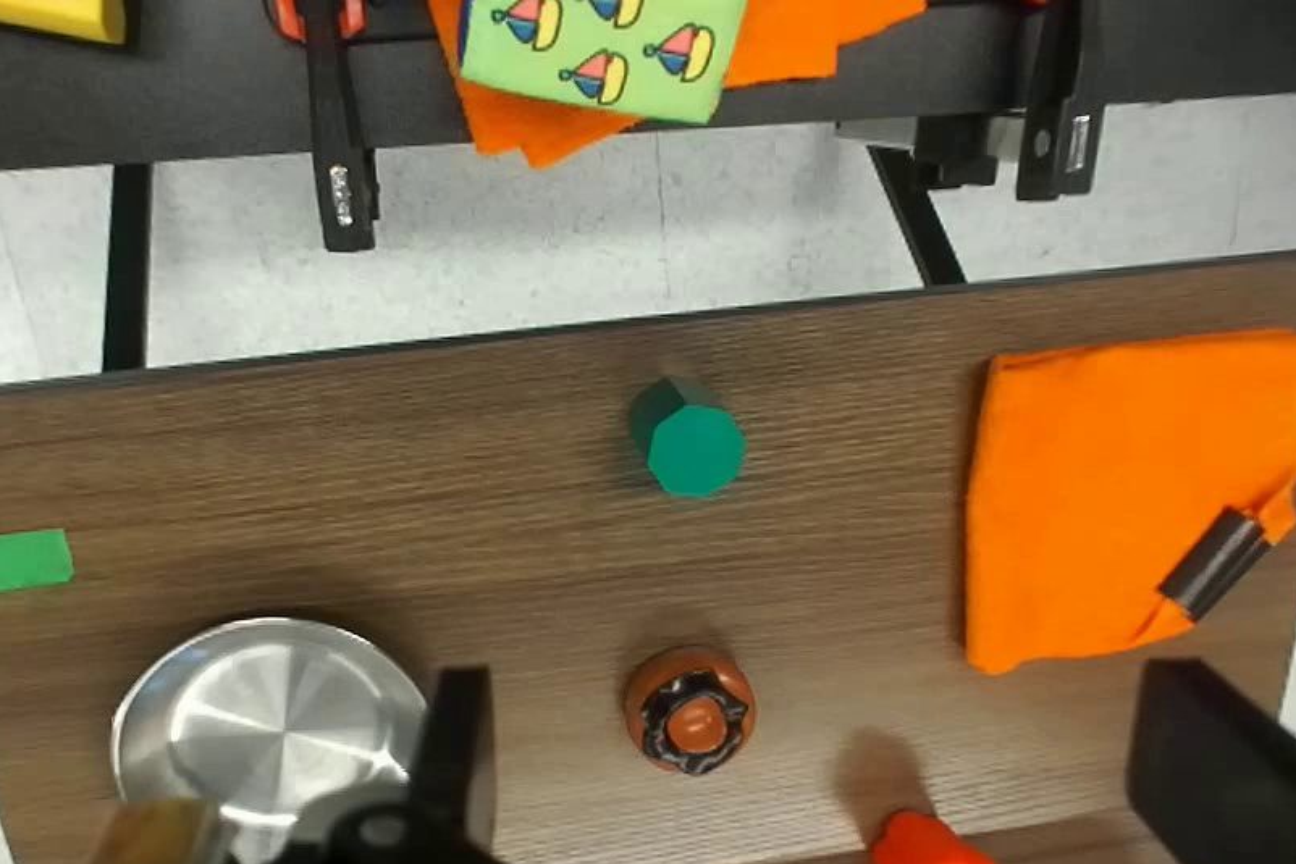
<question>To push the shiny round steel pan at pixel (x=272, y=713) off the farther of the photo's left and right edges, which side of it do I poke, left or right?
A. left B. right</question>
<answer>A</answer>
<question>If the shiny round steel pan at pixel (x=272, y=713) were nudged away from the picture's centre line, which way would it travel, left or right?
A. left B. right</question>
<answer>A</answer>
